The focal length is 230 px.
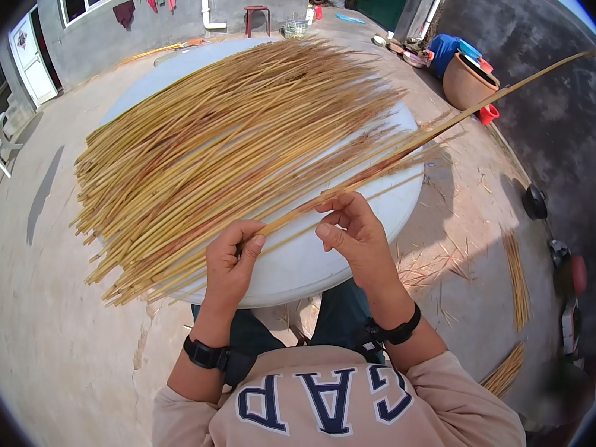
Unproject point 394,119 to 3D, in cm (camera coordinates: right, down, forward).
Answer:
(24.5, -26.3, 50.3)

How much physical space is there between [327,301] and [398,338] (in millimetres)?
305

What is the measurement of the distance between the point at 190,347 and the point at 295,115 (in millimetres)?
465

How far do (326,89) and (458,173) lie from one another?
5.384 feet

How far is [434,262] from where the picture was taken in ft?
3.748

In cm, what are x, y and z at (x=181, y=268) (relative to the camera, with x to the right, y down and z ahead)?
(-17.4, 6.7, 30.8)

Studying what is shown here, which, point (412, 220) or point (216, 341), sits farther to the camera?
point (412, 220)

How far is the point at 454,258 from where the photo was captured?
3.890 ft

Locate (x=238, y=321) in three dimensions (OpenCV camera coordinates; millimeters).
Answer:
(-149, 243, 518)

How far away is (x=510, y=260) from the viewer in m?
1.212

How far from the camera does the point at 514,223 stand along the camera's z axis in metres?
1.459

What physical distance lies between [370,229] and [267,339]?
1.311 feet

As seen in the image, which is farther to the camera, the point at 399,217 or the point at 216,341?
the point at 399,217

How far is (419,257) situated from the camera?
1.147 metres

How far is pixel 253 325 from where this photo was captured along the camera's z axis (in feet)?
1.751

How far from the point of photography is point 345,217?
0.292 m

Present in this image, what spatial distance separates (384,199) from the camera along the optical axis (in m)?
0.413

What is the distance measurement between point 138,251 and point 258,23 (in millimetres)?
3249

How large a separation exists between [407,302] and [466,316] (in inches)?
48.78

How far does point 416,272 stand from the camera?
1098 mm

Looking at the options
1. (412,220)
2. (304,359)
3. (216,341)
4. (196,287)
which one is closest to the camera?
(216,341)

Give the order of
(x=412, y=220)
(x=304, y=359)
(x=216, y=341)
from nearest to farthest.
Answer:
(x=216, y=341)
(x=304, y=359)
(x=412, y=220)
